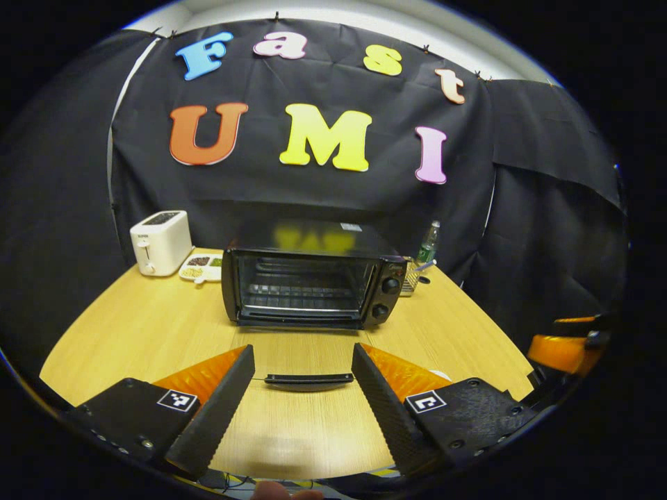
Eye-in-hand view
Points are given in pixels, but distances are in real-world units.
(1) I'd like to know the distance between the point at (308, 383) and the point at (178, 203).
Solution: 759 millimetres
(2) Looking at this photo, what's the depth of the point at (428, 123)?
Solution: 720 millimetres
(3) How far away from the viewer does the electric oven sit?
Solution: 471 millimetres
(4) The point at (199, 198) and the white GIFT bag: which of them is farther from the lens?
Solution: no white GIFT bag in view
